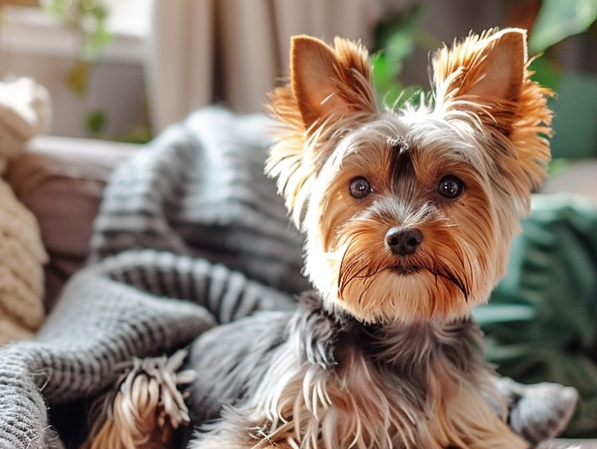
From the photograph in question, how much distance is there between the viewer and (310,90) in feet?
4.58

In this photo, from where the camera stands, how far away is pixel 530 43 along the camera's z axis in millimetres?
3166

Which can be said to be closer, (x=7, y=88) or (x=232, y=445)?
(x=232, y=445)

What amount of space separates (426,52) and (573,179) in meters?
1.10

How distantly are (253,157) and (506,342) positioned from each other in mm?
756

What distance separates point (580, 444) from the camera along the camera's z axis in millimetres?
1726

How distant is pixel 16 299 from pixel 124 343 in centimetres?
29

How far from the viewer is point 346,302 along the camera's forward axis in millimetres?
1298

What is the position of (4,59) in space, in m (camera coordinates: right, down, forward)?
(-0.92, -0.52, 2.66)

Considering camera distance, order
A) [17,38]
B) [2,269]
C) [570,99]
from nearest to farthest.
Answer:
1. [2,269]
2. [17,38]
3. [570,99]

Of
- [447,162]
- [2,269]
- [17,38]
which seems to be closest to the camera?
[447,162]

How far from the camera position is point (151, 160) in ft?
6.50

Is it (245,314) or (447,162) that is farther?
(245,314)

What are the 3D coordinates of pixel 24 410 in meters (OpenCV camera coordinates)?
(-0.38, 0.26, 1.19)

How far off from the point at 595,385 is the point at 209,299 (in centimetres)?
93

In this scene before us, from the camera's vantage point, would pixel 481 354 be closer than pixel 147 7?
Yes

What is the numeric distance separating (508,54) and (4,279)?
1006mm

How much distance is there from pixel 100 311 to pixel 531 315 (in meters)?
1.06

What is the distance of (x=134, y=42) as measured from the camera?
2967 mm

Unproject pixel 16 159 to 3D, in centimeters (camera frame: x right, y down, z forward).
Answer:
(-64, -15, 194)

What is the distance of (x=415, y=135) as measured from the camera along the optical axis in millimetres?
1317

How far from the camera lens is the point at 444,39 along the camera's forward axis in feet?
12.7

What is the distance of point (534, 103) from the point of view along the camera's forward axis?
136 centimetres
